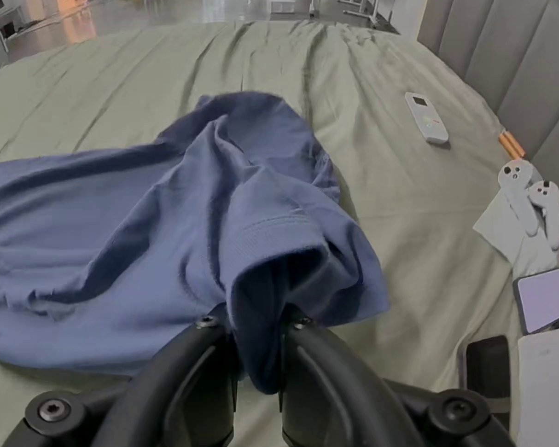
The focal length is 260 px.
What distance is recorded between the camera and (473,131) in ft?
1.33

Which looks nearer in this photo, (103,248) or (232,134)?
(103,248)

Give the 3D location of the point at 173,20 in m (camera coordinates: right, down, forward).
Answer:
(-1.198, -2.319, 2.219)

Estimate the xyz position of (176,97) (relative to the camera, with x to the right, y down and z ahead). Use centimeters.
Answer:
(-17.2, -20.9, 38.0)

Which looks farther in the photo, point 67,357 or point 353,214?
point 353,214

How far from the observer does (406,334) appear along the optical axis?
21.7cm

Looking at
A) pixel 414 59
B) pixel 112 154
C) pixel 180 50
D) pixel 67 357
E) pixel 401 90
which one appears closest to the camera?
pixel 67 357

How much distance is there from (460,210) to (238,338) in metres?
0.34

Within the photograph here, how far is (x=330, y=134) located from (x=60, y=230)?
0.37 meters

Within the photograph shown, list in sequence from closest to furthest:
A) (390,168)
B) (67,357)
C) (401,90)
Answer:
(67,357), (390,168), (401,90)

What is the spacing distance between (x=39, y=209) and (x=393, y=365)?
1.385 feet

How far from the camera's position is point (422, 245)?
0.27 m

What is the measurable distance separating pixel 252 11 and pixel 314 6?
780 mm

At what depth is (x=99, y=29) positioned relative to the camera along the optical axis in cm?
227.0

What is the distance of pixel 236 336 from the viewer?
8.9 cm

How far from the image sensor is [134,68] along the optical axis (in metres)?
0.44

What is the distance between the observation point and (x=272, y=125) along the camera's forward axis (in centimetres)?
33.8

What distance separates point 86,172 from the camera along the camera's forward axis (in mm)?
265

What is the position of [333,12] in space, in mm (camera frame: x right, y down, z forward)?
(764, -2701, 2600)

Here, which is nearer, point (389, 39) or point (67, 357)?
point (67, 357)

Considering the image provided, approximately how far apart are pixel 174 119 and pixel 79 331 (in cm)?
31.0

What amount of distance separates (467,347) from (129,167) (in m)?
0.42

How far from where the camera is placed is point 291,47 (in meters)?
0.53
